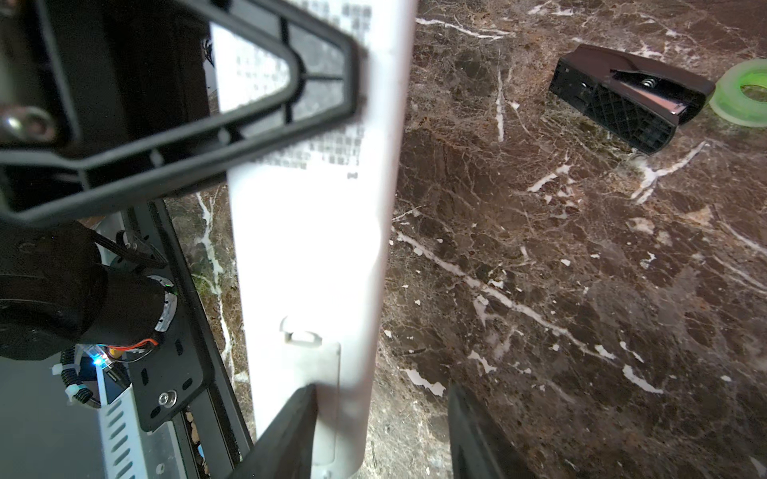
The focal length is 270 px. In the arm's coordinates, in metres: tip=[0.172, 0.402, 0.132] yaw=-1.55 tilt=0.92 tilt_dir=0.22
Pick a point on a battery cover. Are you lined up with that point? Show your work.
Battery cover: pixel (328, 373)
Spot straight below the gripper: (419, 390)
Gap right in the image: about -0.016 m
Gap up in the image: about 0.008 m
Image right, in the arm's axes = (cos(yaw), sin(yaw)) = (cos(-1.55), sin(-1.55)) = (0.021, -1.000)
Image up, in the arm's axes = (-sin(yaw), cos(yaw)) = (1.000, 0.021)
Move = gap right * image right + gap up * image up = -0.016 * (0.021, -1.000) + 0.008 * (1.000, 0.021) = (0.008, 0.016) m
Target = tip + move = (0.172, 0.402) + (0.008, 0.016) = (0.180, 0.418) m
Length of the move = sqrt(0.008^2 + 0.016^2) = 0.018 m
Lined up (within 0.02 m)? 0.018 < 0.02, so yes
